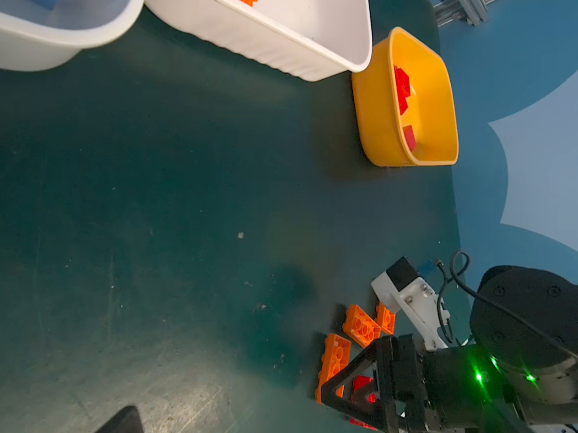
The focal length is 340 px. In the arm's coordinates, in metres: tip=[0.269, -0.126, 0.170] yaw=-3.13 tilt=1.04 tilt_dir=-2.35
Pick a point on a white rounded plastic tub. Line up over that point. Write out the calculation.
White rounded plastic tub: pixel (285, 34)
Spot straight below the gripper: (102, 341)
Offset right in the image ≈ 0.086 m
Offset up in the image ≈ 0.206 m
Image right, in the arm's axes = (cos(yaw), sin(yaw)) = (cos(-3.13), sin(-3.13)) = (-1.000, -0.012)
Image up, in the arm's axes = (-sin(yaw), cos(yaw)) = (0.012, -1.000)
Move = offset right × image right + offset up × image up = 0.086 × (-1.000, -0.012) + 0.206 × (0.012, -1.000) = (-0.084, -0.207) m
Goal = tip + move = (0.269, -0.126) + (-0.084, -0.207) = (0.185, -0.333) m
Distance to move = √((-0.084)² + (-0.207)²) = 0.223 m
Already lined up (within 0.02 m)? 0.223 ≥ 0.02, so no
